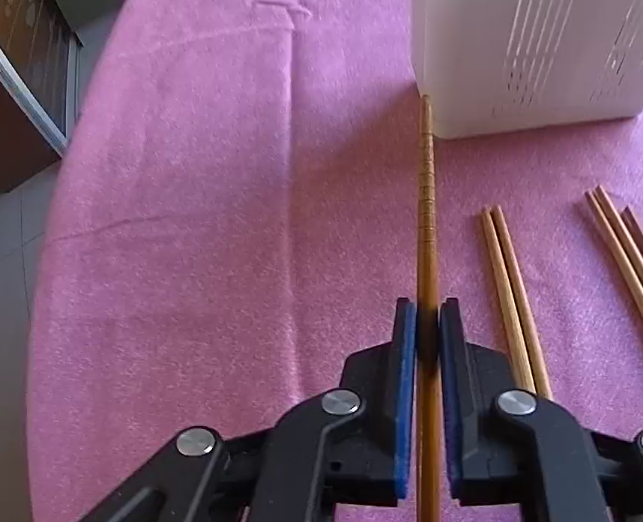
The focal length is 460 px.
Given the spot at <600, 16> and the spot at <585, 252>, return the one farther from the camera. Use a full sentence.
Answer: When the spot at <600, 16> and the spot at <585, 252> are compared by camera distance, the farther is the spot at <585, 252>.
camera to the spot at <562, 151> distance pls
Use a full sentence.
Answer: The camera sees the spot at <562, 151> at a depth of 20.7 centimetres.
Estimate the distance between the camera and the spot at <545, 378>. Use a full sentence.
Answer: The depth of the spot at <545, 378> is 16.6 centimetres.
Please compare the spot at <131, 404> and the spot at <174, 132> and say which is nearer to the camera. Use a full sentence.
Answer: In this photo, of the spot at <131, 404> and the spot at <174, 132>, the one closer to the camera is the spot at <131, 404>.
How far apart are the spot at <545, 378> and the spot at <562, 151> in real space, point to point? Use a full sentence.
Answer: The distance separating the spot at <545, 378> and the spot at <562, 151> is roughly 11.8 centimetres.
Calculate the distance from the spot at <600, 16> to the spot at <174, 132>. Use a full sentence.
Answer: The distance of the spot at <600, 16> from the spot at <174, 132> is about 22.7 centimetres.
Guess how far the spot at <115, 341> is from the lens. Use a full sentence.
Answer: The scene depth at the spot at <115, 341> is 20.7 centimetres.
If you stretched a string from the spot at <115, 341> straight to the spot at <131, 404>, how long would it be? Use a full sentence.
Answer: The straight-line distance between the spot at <115, 341> and the spot at <131, 404> is 3.1 centimetres.
